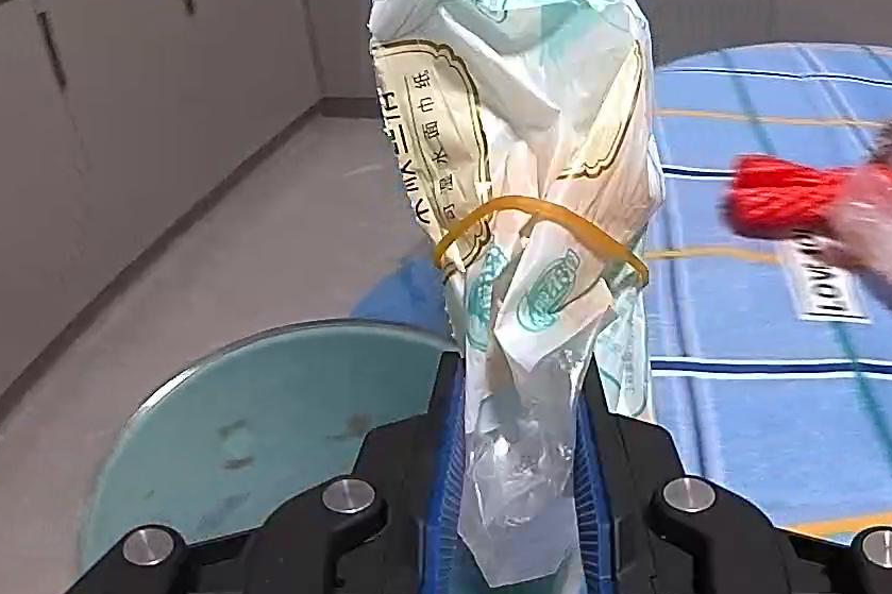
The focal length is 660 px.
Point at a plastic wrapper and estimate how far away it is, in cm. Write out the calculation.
Pixel: (509, 41)
Endpoints: (432, 240), (661, 197)
Size in pixels = sqrt((661 - 432)**2 + (240 - 197)**2) = 233 px
Real size ~ 4.8 cm
Depth = focal length * real size / size in pixels = 660 * 4.8 / 233 = 13.6 cm
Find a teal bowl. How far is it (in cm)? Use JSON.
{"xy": [273, 416], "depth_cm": 33.2}
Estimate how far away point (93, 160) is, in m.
1.121
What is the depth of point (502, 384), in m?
0.111
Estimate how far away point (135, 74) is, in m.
1.194
